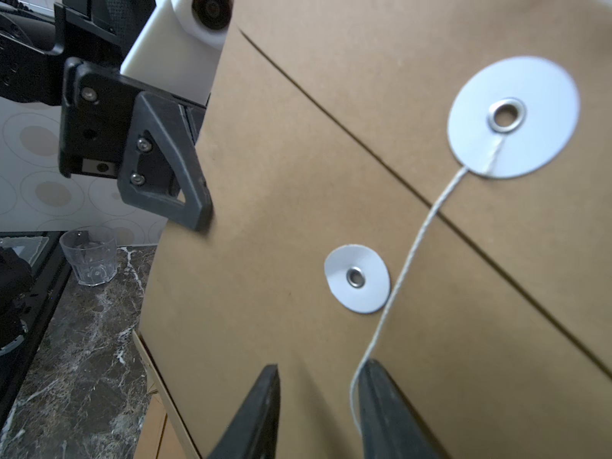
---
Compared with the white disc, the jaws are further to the left in the image.
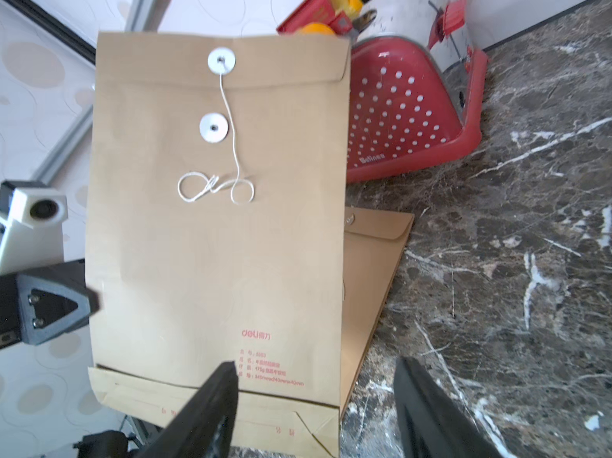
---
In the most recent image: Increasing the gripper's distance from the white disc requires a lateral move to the right.
